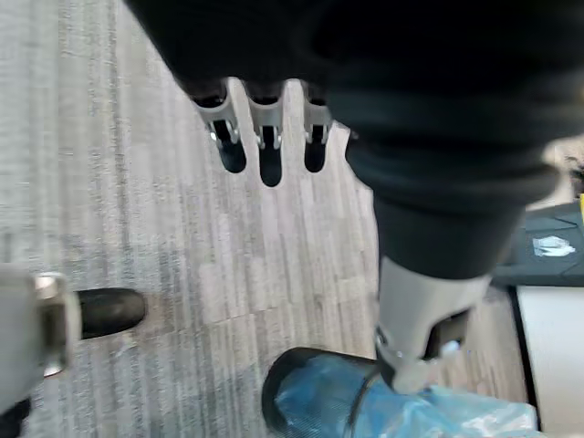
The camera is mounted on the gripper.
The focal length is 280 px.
**Work out how far the small dark bin @ <285, 391> is from the camera's viewpoint.
1. 0.132 m
2. 0.504 m
3. 0.986 m
4. 0.258 m**
2.

**I want to know how far the surface at <279, 386> is from the camera.
1. 1.108 m
2. 0.523 m**
2.

**So is the surface at <406, 414> further from the camera than 0.1 m, would you say?
1. No
2. Yes**
2.

**Given 1 m, is the surface at <276, 265> nearer the camera than that?
1. No
2. Yes**
2.

**Now find how far the small dark bin @ <285, 391> is from the surface at <279, 386>.**
0.022 m

**What's the camera depth reading for the surface at <192, 128>?
1. 0.307 m
2. 0.547 m**
2.

**Estimate the distance from the camera to the surface at <252, 245>.
1. 0.588 m
2. 0.335 m**
1.

**Find the distance between the surface at <535, 219> and the camera.
1. 1.789 m
2. 1.116 m
3. 2.868 m**
2.

